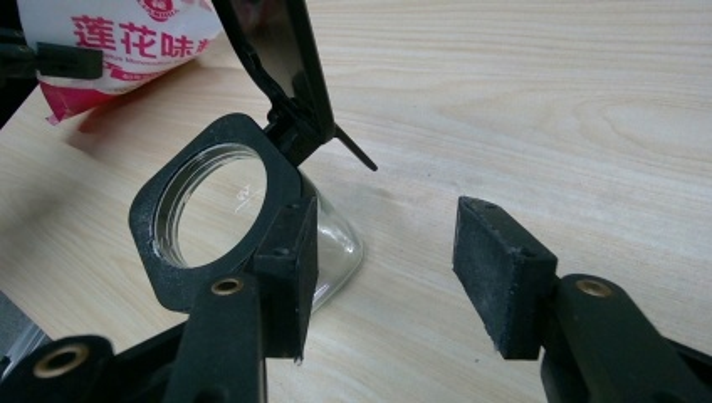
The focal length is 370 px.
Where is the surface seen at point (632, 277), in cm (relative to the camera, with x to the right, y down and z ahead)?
(12.2, 3.4, 15.9)

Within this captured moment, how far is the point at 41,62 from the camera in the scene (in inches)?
10.30

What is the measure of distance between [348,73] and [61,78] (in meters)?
0.223

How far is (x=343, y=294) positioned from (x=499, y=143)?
0.122 metres

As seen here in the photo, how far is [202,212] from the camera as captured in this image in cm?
26.3

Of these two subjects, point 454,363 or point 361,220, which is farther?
point 361,220

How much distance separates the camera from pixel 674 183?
16.9cm

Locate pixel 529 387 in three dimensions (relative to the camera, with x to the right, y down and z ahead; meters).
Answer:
(0.075, 0.080, 0.155)

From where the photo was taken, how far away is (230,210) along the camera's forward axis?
0.254m

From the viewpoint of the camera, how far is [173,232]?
0.168 meters

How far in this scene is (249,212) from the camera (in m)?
0.248

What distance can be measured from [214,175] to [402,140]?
0.144 m

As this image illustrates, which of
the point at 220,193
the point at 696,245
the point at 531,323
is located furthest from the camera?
the point at 220,193

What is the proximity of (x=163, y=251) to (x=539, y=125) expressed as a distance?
20.1 centimetres

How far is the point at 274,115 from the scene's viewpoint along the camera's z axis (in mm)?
157

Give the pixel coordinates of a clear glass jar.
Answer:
[328,244]

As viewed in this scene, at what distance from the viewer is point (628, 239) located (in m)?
0.165

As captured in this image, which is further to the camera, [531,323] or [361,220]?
[361,220]
